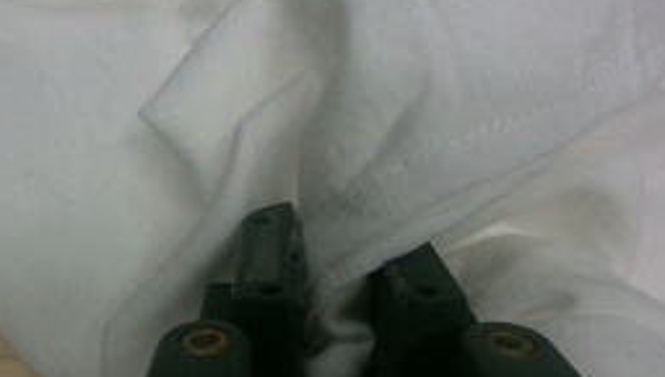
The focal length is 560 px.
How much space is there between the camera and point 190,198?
119 mm

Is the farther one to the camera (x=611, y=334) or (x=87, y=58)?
(x=87, y=58)

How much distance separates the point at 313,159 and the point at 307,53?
31 mm

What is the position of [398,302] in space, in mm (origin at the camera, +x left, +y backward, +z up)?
(-9, -78, -16)

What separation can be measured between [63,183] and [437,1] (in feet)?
0.276

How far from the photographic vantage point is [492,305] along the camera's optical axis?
10.2 cm

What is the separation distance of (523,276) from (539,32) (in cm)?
4.3

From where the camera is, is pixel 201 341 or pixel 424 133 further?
pixel 424 133

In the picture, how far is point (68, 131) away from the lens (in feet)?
0.417

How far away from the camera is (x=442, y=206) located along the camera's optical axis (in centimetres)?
9.6

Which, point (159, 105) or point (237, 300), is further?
point (159, 105)

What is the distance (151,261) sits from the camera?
110mm

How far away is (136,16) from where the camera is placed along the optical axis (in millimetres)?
151

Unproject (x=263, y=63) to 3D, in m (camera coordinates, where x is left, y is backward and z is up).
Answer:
(0.015, -0.123, 0.027)

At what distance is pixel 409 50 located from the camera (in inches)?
3.83

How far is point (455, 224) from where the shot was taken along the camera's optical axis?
0.326ft

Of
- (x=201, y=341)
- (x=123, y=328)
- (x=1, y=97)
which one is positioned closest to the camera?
(x=201, y=341)

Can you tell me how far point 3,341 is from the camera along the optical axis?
0.323 feet

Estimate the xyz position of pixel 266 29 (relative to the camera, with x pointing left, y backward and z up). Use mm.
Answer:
(15, -124, 34)

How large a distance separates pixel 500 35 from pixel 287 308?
0.061 meters

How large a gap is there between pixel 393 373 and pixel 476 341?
0.013 m

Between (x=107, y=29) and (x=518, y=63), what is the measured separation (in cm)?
10.3

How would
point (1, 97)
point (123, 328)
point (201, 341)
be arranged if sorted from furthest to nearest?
point (1, 97)
point (123, 328)
point (201, 341)
